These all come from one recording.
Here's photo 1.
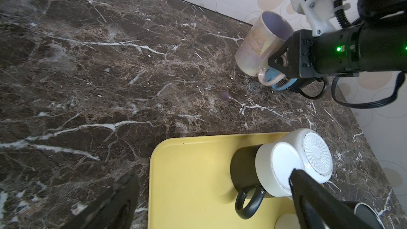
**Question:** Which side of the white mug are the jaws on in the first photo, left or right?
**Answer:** Left.

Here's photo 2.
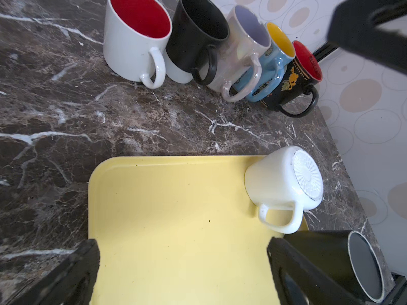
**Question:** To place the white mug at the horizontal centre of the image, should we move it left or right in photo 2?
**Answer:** Left.

